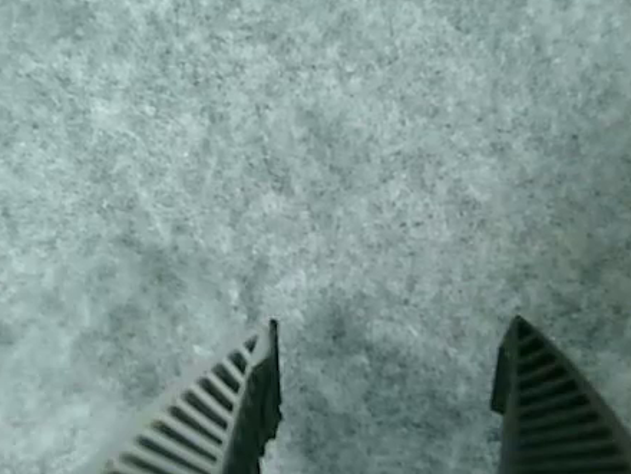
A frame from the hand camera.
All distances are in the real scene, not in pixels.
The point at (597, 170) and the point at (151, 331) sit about ninety-nine millimetres from each other.
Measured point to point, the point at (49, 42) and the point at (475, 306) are one hundred one millimetres apart.
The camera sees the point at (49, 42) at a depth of one hundred thirty-three millimetres.
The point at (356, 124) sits one hundred thirty-seven millimetres from the camera.
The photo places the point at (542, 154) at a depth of one hundred thirty-nine millimetres.
